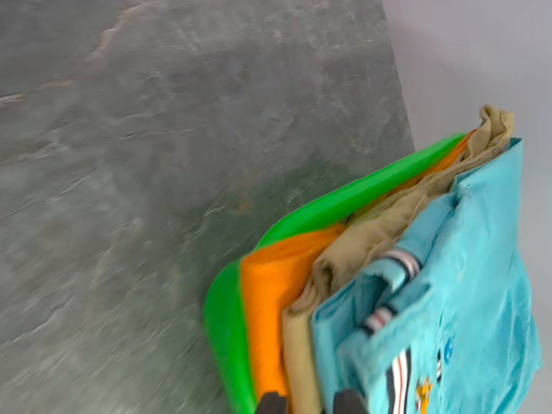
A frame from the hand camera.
[request] Which of these is closer to the viewer: the point at (294, 259) or the point at (383, 335)?
A) the point at (294, 259)
B) the point at (383, 335)
[reply] B
[request] Say how far the point at (535, 157) is from the point at (304, 160).
A) 19 centimetres
B) 33 centimetres
[reply] B
[request] From the camera, how far is the point at (269, 118)?
A) 8 centimetres
B) 31 centimetres
C) 61 centimetres
D) 15 centimetres
[reply] B
[request] How far off is the point at (535, 157) from whoever took this picture?
A) 67 centimetres
B) 43 centimetres
C) 28 centimetres
D) 18 centimetres
[reply] B
[request] What depth does the camera see the point at (42, 386) at?
A) 41 centimetres
B) 19 centimetres
[reply] B
[request] Is it the point at (315, 331) or the point at (304, 160) that's farther from the camera?
A) the point at (315, 331)
B) the point at (304, 160)
[reply] B
[request] Based on this photo, what's the distance between the point at (42, 386) and the point at (294, 259)?
A) 7 centimetres
B) 23 centimetres
C) 10 centimetres
D) 15 centimetres
[reply] D
